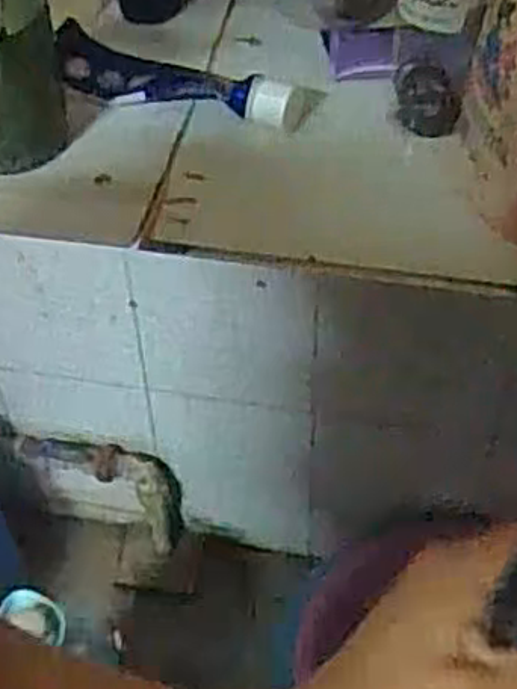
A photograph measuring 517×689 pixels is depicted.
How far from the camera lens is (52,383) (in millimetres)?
1184

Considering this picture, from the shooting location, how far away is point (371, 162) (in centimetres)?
57.5

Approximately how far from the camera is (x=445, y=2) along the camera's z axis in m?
0.536

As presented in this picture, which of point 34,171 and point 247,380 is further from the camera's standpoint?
point 247,380

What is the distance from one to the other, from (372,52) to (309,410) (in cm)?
57.5

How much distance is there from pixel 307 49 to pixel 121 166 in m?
0.156

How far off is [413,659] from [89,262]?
813mm

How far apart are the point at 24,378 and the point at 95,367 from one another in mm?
93

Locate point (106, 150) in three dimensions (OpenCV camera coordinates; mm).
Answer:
(-95, -122, 618)

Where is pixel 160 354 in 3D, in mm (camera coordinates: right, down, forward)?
(-110, 11, 1127)

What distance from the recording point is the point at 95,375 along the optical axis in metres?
1.170

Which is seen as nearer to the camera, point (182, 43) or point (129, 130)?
point (129, 130)

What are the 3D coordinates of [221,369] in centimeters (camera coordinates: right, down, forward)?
(-4.2, 2.7, 112.5)

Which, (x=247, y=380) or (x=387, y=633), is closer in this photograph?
(x=387, y=633)

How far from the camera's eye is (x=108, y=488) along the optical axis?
128.2 centimetres

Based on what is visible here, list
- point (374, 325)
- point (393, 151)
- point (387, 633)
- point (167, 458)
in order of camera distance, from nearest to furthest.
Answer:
1. point (387, 633)
2. point (393, 151)
3. point (374, 325)
4. point (167, 458)

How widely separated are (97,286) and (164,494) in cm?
34.4

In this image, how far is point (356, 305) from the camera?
1.004m

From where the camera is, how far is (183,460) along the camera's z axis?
4.062 feet

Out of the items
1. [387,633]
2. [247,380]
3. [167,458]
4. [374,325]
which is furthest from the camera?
[167,458]

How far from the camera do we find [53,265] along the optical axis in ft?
3.353

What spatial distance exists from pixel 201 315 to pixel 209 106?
0.464m

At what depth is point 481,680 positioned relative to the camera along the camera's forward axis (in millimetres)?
239
